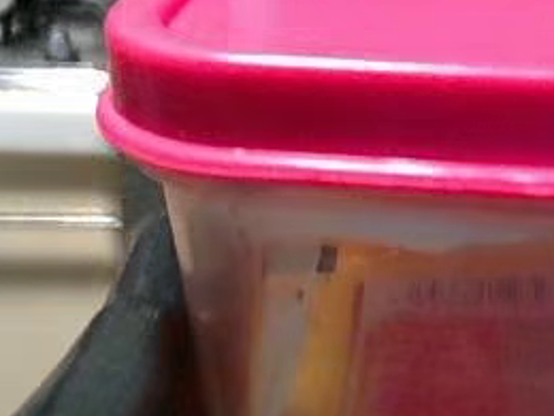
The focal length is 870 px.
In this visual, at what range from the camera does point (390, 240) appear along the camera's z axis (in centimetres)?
6.1

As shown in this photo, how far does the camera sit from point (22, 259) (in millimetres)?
660

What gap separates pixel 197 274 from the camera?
6.7 centimetres

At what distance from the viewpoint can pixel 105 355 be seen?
71 mm

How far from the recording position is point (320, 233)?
0.062 meters

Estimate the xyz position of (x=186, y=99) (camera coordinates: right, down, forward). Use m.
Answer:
(-0.006, -0.007, 0.057)

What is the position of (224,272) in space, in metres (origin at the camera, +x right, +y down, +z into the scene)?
(-0.004, 0.005, 0.066)

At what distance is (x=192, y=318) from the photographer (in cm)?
7.1

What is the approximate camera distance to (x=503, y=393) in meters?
0.072

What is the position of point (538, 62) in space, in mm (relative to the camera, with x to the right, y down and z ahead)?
(17, -9, 54)

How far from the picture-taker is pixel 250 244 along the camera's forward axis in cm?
6.4

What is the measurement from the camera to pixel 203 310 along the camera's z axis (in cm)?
6.9
